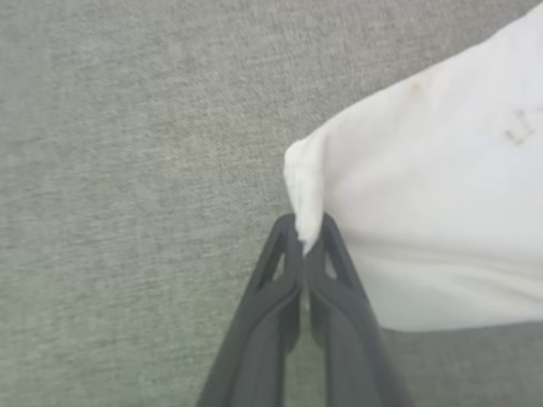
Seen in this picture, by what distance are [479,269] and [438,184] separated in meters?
0.024

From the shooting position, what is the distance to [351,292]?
7.6 cm

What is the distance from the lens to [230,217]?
0.115 m

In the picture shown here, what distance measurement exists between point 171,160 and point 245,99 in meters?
0.028

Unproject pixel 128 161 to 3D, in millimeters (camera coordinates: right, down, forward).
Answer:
(-42, -12, 126)

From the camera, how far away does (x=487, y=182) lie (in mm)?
101

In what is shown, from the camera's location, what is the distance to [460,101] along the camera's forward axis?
4.21 inches

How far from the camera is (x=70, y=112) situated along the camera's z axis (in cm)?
13.4

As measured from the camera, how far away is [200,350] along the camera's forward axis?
11.0cm

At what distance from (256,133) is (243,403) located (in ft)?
0.253

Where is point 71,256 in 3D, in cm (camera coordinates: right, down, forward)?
(-5.6, 1.5, 12.2)

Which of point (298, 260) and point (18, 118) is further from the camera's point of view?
point (18, 118)

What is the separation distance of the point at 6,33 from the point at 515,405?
0.638 ft

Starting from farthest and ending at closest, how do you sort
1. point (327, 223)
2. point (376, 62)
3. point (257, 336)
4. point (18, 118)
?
1. point (18, 118)
2. point (376, 62)
3. point (327, 223)
4. point (257, 336)

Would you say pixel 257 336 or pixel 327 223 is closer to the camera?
pixel 257 336

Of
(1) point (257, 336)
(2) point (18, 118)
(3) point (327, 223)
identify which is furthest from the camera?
(2) point (18, 118)

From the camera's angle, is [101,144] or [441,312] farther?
[101,144]

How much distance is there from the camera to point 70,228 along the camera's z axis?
4.90 inches

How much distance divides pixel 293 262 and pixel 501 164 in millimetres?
62

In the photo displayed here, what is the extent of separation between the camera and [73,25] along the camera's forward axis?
14.4 cm

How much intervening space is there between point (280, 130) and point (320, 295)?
0.186ft

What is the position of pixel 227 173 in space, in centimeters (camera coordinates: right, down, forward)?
(-1.2, -0.9, 11.8)

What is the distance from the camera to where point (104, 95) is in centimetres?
13.3
